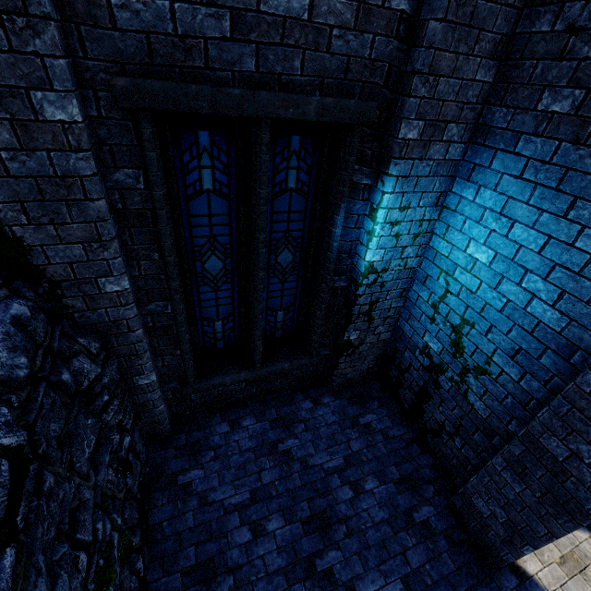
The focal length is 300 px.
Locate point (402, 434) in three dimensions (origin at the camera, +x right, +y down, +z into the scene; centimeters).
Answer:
(184, 239, 509)

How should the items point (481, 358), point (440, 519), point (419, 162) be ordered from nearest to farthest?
1. point (419, 162)
2. point (481, 358)
3. point (440, 519)

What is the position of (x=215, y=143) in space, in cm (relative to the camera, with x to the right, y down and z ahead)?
(-83, -159, 308)

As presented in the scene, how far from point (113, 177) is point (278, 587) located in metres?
4.72

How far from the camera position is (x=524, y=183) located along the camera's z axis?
3.04 m

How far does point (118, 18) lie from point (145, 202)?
1327 mm

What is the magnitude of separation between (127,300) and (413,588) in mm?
4692

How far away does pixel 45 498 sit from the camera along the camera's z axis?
2.08m

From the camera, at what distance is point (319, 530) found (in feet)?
12.8

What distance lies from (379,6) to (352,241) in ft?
7.56

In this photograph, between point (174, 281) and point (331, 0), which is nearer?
point (331, 0)

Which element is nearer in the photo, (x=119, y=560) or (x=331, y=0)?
(x=331, y=0)

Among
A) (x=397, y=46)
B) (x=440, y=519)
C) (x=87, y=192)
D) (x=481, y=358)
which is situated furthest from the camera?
(x=440, y=519)

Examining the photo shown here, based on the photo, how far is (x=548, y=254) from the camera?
292cm

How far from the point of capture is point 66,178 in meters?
2.30

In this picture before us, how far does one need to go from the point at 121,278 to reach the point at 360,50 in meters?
3.14

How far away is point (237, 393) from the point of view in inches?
203

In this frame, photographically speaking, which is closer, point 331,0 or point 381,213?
point 331,0

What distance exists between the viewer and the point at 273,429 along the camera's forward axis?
4930 millimetres

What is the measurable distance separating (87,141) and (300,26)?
6.46 ft

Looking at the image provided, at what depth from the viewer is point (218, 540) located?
3707mm

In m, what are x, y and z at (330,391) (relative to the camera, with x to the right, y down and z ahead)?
(0.66, 1.83, 5.65)

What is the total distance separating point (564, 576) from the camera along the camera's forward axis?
3754 mm
